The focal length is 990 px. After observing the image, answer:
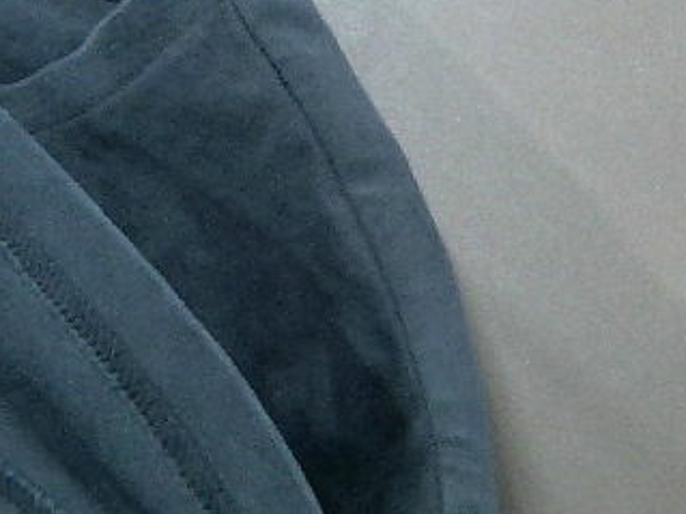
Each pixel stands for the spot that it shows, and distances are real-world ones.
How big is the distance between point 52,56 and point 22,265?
0.176 feet

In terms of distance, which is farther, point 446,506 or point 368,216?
point 368,216

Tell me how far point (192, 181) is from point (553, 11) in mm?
87

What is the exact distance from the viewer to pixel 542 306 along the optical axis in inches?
8.30

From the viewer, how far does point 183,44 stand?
221 mm

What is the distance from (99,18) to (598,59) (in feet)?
0.36

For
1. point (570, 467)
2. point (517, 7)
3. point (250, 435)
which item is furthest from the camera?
point (517, 7)

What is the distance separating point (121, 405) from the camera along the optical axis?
0.621 ft

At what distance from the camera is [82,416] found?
19.1 cm

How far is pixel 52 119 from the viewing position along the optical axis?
0.22 meters

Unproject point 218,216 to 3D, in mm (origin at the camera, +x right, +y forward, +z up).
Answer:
(-27, 216, 9)

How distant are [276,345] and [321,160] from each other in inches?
1.59

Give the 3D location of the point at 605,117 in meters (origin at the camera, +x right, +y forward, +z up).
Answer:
(0.055, 0.217, 0.029)

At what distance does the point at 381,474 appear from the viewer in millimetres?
194

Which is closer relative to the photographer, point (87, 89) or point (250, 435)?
point (250, 435)

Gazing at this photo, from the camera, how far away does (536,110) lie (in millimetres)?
219

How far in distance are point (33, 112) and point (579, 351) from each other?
0.424 feet

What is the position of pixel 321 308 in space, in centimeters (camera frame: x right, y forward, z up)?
(-0.5, 20.7, -1.1)

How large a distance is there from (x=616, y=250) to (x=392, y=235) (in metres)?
0.05

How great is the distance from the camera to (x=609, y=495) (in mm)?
202

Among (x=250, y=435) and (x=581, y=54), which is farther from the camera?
(x=581, y=54)

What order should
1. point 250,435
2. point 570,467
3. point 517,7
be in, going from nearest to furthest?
point 250,435 < point 570,467 < point 517,7

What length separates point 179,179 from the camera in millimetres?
218
